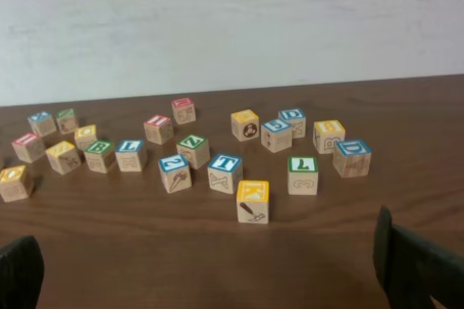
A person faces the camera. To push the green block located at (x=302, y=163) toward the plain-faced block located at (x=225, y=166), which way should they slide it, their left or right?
right
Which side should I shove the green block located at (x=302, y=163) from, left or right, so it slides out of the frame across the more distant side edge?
right
